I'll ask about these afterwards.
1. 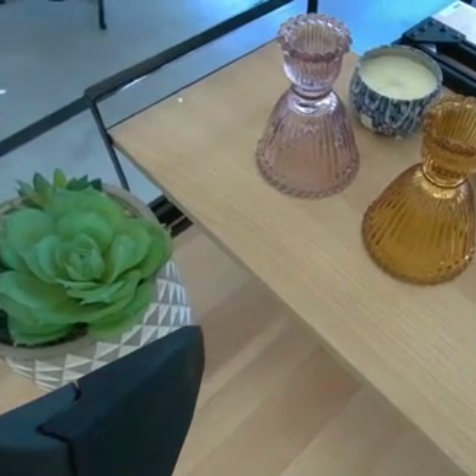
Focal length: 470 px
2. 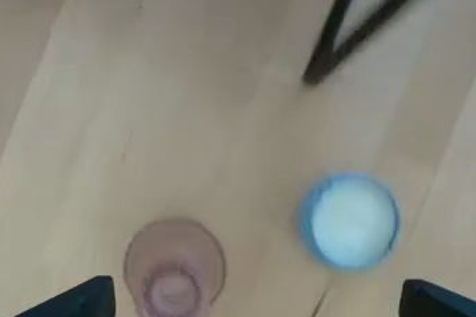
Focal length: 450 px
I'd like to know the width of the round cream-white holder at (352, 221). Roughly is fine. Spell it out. Six centimetres.
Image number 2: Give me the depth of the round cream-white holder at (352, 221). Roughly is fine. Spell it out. Twenty-nine centimetres.
